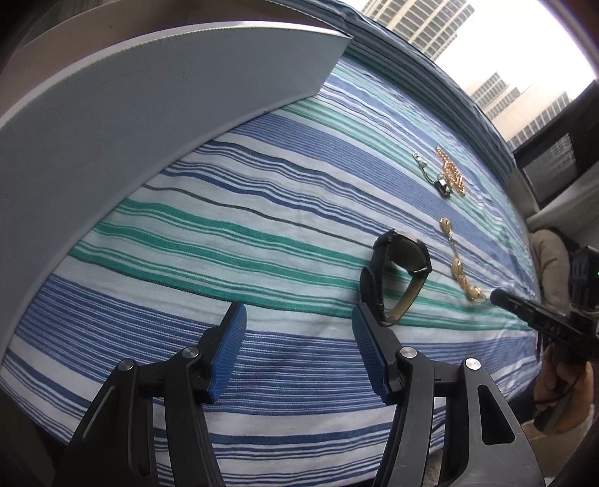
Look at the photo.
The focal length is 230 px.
Between the surface at <141, 208> and the surface at <443, 405>, the greater distance from the camera belongs to the surface at <443, 405>.
The z-distance from the camera to the surface at <227, 229> is 143 millimeters.
Of the surface at <346, 393> and the surface at <419, 103>, the camera is farther from the surface at <419, 103>.
From the viewpoint of this photo, the surface at <336, 111> is 263 millimeters away.
